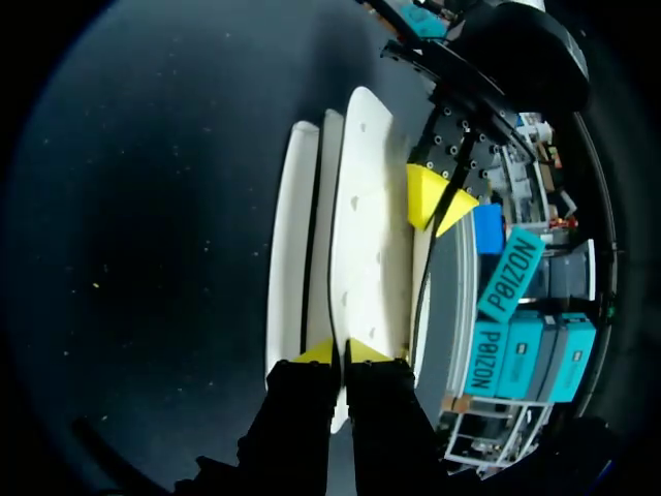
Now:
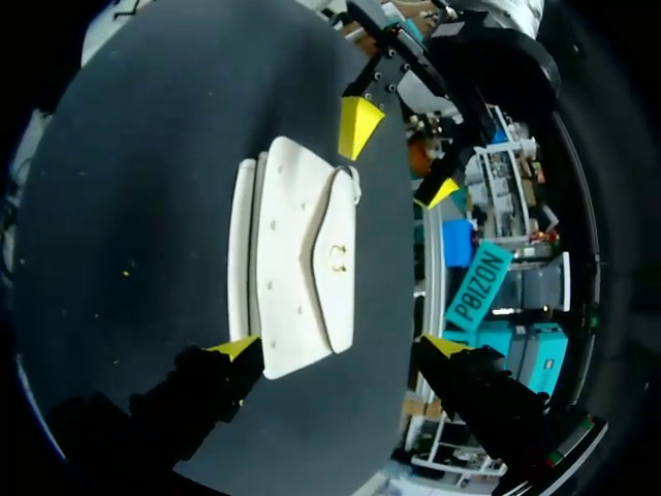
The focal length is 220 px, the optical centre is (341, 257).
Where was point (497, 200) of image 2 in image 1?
[515, 186]
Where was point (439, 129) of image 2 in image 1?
hidden
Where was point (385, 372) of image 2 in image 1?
[432, 374]
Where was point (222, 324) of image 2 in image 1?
[255, 353]
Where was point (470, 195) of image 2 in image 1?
[488, 181]
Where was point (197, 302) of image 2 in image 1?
[213, 323]
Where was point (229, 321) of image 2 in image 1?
[265, 347]
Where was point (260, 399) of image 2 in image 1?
hidden
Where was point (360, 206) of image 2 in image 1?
hidden
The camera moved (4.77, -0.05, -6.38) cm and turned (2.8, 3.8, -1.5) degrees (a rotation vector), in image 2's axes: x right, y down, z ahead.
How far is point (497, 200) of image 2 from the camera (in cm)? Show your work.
Same point in image 1: (515, 186)
Lens distortion: too large to triangulate
Depth ≈ 204.3 cm
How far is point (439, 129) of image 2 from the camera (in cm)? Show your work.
Same point in image 1: hidden, so can't triangulate
Depth ≈ 171.0 cm
